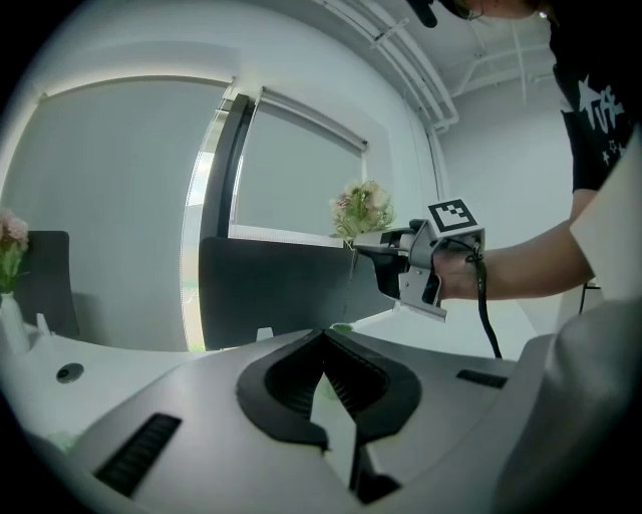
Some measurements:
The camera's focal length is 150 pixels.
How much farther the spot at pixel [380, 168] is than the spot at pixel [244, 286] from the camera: 49 cm.
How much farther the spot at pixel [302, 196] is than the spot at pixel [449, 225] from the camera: 48 cm.
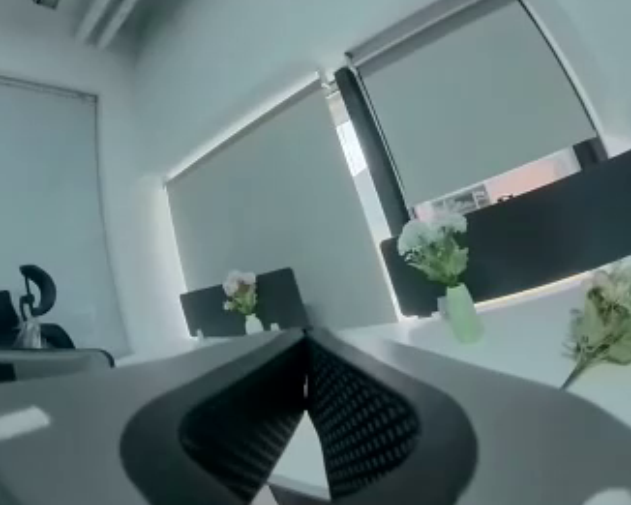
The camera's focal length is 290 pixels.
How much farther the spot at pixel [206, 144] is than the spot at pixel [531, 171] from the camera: 59 cm.
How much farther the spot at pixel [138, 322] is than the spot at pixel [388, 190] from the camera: 42 cm.
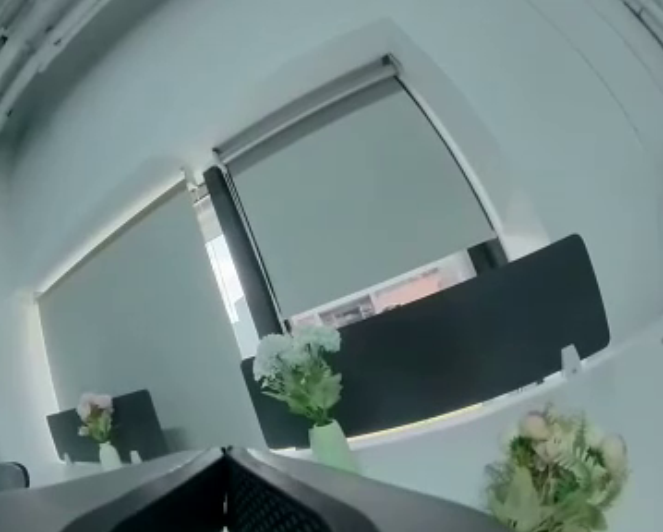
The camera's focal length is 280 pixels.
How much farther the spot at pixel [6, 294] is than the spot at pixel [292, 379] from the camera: 45 cm.
